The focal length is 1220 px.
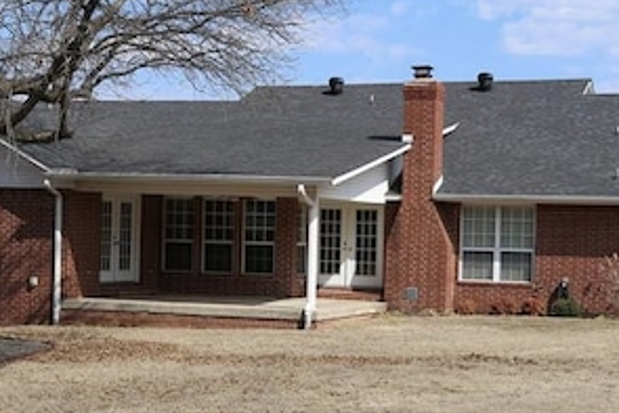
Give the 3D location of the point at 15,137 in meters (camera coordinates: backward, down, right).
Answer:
(-17.61, -0.98, -4.17)

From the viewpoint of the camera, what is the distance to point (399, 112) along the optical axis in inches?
1200

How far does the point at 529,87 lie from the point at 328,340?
14.0m

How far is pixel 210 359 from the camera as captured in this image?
1791 cm

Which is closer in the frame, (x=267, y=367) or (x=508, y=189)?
(x=267, y=367)

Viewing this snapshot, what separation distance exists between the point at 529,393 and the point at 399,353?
14.6 feet

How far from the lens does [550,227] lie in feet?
85.3

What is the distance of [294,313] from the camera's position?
894 inches

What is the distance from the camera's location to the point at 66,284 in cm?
2467

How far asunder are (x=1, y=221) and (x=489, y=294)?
34.0 ft

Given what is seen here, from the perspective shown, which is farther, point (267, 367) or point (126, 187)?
point (126, 187)

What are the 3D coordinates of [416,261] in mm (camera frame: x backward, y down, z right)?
(-26248, 1181, 2316)

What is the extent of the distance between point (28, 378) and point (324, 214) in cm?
1196

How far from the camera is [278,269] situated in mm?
26773

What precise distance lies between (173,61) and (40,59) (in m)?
1.72

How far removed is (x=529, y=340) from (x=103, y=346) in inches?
279

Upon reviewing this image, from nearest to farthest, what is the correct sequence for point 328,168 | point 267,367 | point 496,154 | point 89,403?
point 89,403
point 267,367
point 328,168
point 496,154

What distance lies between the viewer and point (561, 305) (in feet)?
82.9

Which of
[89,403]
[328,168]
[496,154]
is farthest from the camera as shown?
[496,154]

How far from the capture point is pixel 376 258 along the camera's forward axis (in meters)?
27.1

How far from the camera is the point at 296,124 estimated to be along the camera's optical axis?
2916 cm

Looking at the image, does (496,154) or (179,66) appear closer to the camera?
(179,66)

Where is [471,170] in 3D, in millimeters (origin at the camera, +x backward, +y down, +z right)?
(-27060, -795, 3603)
